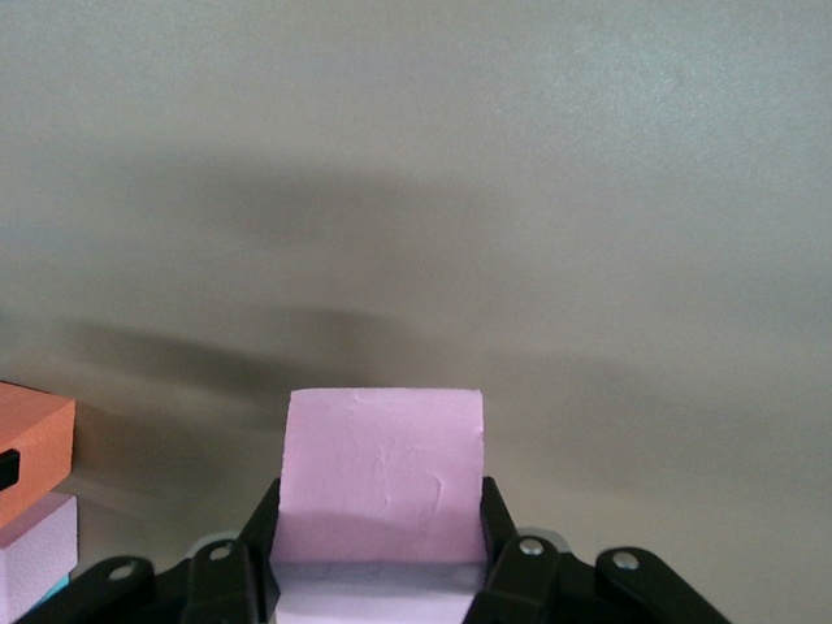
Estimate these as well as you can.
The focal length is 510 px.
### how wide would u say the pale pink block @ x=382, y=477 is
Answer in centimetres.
My estimate is 5.4 centimetres.

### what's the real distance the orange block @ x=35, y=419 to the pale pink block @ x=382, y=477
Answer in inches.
I get 10.9 inches.

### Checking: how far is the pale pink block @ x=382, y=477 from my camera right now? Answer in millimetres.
The pale pink block @ x=382, y=477 sits about 135 millimetres away.

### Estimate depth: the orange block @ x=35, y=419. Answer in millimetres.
I'd estimate 300 millimetres.

